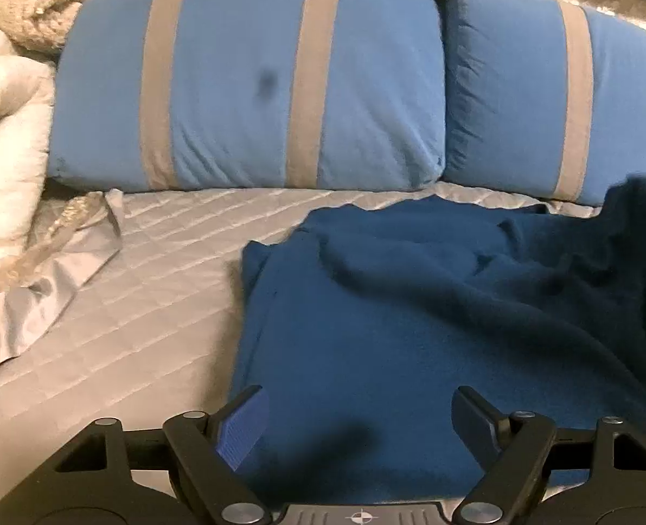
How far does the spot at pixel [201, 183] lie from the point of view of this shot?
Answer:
Somewhere near 54.3 cm.
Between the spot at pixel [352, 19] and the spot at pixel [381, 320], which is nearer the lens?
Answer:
The spot at pixel [381, 320] is in front.
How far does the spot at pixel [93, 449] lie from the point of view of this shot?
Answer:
Looks like 8.0 cm.
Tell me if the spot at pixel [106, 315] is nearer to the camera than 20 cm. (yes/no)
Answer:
no
